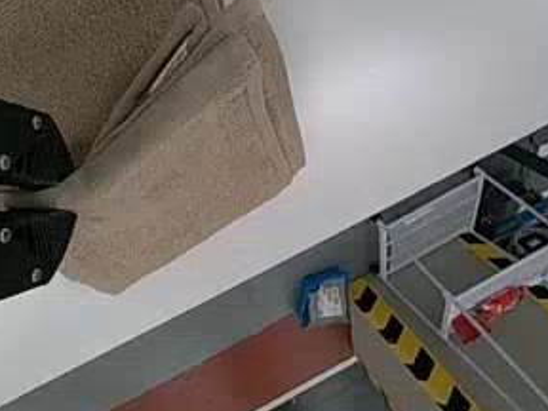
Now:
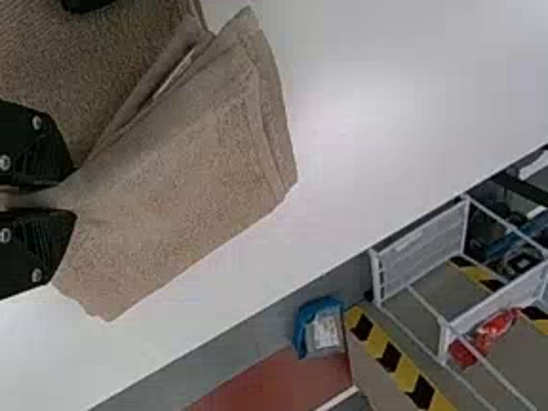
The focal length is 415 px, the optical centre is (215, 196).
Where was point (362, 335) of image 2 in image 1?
[366, 307]
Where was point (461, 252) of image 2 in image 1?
[471, 228]
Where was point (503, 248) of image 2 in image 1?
[514, 226]
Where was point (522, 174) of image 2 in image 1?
[541, 151]
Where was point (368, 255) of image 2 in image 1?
[376, 228]
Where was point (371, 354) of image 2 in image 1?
[374, 326]
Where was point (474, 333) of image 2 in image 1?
[479, 309]
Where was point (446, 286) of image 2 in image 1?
[453, 262]
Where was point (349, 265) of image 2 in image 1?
[356, 236]
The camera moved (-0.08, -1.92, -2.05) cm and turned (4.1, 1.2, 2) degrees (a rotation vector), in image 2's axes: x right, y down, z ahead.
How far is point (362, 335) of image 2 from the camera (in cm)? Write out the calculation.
Same point in image 1: (366, 307)
Lens distortion: small
Corrected for the turn = (366, 307) rotated by (-4.1, -1.2, -2) degrees = (364, 333)
Disparity in x = 364 - 362 = 2 px, too small to triangulate
Depth by eye: about 205.7 cm
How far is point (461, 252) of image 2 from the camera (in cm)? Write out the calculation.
Same point in image 1: (471, 228)
Lens distortion: small
Corrected for the turn = (471, 228) rotated by (-4.1, -1.2, -2) degrees = (462, 249)
Disparity in y = 249 - 252 = -3 px, too small to triangulate
Depth by eye: about 215.3 cm
